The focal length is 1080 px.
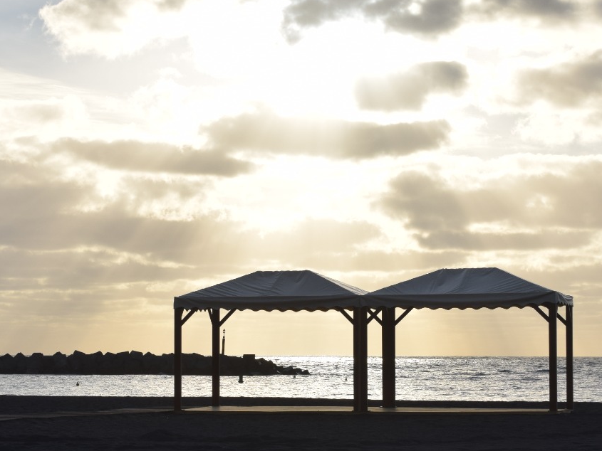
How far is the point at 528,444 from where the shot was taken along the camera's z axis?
1702 centimetres

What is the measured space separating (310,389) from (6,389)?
16631mm

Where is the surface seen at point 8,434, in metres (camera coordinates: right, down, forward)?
(-4.76, 3.41, 17.34)

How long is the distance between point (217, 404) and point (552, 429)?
825 centimetres

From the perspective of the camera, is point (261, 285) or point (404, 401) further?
point (404, 401)

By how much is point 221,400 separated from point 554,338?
9.53 meters

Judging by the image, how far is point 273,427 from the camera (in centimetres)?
2003

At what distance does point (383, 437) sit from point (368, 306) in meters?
4.67

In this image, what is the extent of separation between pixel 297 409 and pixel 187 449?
9.14 metres

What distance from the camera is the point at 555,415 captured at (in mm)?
23715

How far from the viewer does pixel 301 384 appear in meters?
71.2

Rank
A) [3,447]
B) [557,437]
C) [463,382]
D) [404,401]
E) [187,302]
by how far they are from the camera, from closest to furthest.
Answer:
[3,447] < [557,437] < [187,302] < [404,401] < [463,382]

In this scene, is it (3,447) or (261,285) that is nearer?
(3,447)

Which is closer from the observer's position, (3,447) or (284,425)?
(3,447)

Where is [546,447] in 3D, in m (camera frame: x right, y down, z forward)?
(3.75, 3.41, 16.51)

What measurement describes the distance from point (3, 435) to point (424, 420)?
8.76 metres

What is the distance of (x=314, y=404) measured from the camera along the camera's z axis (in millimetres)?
28130

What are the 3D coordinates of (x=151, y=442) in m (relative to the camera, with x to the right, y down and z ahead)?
(-2.33, 3.39, 16.63)

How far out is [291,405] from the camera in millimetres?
26787

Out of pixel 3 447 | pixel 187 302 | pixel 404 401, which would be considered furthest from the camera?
pixel 404 401

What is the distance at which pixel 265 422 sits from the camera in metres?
21.1

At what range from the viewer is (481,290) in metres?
22.1

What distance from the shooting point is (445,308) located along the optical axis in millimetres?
22215
